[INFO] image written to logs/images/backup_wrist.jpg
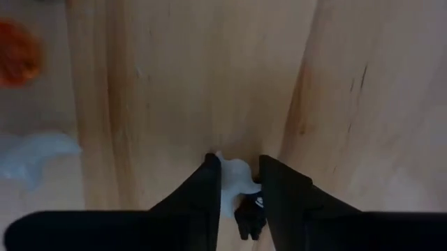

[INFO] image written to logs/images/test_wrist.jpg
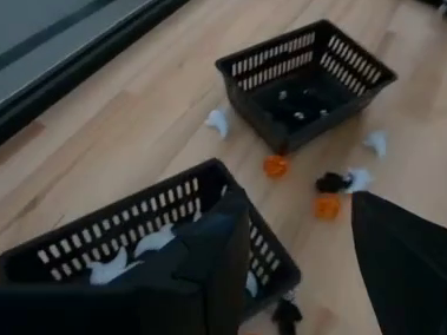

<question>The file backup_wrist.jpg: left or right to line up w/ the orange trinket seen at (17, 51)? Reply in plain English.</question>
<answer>My answer: left.</answer>
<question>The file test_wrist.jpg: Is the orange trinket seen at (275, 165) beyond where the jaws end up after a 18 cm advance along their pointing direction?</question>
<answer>yep</answer>
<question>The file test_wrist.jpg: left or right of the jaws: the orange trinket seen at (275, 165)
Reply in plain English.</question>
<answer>The orange trinket seen at (275, 165)? left.</answer>
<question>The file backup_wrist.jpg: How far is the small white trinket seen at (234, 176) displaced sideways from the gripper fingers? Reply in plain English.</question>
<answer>Estimate: 0.6 cm left.</answer>
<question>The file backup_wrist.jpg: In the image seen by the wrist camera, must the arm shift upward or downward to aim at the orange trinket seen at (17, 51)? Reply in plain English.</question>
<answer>That's a move up.</answer>
